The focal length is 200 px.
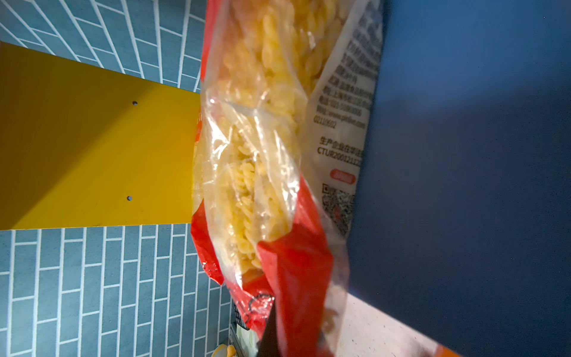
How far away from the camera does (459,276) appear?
67mm

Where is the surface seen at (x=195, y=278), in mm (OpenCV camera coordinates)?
(-324, 299, 692)

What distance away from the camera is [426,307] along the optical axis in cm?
7.5

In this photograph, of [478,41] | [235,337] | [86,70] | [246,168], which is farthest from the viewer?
[235,337]

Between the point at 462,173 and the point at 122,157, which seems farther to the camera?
the point at 122,157

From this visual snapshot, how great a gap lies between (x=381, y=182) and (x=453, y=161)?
0.091 ft

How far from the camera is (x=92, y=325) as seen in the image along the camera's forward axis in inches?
21.89

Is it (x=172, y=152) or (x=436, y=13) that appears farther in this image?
(x=172, y=152)

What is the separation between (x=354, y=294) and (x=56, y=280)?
77.4cm

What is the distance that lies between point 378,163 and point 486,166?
0.037 metres

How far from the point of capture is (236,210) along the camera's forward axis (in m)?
0.106

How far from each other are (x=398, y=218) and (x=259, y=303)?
7.4 cm

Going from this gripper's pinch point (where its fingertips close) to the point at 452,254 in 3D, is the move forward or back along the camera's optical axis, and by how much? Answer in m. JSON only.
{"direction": "back", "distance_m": 0.026}

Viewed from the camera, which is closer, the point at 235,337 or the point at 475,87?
the point at 475,87

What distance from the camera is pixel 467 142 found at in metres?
0.066

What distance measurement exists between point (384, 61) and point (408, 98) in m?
0.022

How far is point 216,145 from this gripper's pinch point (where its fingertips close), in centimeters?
7.9

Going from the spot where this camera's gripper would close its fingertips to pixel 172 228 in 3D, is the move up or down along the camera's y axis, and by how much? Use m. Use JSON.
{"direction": "down", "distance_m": 0.078}

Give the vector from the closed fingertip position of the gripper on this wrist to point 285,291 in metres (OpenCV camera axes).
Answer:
(0.000, -0.017, -0.026)

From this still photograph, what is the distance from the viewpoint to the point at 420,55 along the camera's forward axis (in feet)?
0.255

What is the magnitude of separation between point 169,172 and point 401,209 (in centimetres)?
32.5

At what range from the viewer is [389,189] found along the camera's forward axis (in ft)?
0.292

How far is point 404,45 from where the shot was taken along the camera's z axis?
0.083 meters

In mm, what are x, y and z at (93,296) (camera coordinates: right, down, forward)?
(-543, 286, 554)

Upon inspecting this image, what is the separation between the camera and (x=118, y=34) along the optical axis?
1.218ft

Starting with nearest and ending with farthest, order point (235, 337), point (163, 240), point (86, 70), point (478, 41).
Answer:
point (478, 41)
point (86, 70)
point (163, 240)
point (235, 337)

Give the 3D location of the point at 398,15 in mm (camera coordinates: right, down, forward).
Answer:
(46, -67, 85)
